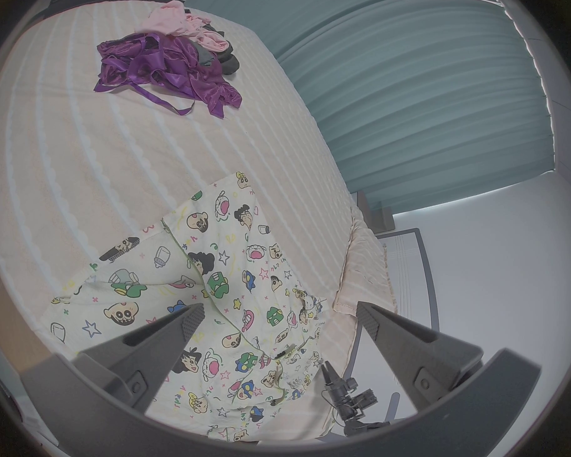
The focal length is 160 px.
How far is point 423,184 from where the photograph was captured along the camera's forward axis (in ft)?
3.91

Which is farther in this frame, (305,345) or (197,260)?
(305,345)

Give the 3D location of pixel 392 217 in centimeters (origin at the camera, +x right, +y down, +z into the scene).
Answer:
(103.2, -9.9, 140.1)

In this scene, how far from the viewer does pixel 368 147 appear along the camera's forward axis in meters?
1.20

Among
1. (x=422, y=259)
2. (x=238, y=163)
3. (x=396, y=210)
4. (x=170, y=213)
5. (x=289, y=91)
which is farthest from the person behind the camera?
(x=396, y=210)

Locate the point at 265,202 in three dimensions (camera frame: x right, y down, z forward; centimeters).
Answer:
(-5.6, -7.1, 43.5)

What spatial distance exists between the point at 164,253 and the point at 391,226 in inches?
63.63

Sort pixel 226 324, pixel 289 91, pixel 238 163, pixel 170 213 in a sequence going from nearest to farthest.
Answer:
pixel 170 213 < pixel 226 324 < pixel 238 163 < pixel 289 91

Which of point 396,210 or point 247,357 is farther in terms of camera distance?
point 396,210

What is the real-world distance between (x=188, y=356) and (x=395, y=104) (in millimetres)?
1679

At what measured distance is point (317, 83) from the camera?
1015mm

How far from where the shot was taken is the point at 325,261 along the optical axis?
638 millimetres

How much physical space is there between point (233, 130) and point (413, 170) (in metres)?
1.51

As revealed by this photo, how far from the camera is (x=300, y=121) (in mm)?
773

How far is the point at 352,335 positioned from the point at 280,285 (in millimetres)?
659

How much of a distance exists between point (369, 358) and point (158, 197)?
1.05m

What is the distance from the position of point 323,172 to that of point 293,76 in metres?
0.98

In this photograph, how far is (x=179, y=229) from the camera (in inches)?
9.66

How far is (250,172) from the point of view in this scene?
412 millimetres

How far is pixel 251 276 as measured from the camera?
352mm

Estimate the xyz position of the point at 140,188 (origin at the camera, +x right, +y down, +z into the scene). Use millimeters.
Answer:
(-238, -66, 205)

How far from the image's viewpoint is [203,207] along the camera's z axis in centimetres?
28.9

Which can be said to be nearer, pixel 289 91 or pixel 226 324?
pixel 226 324
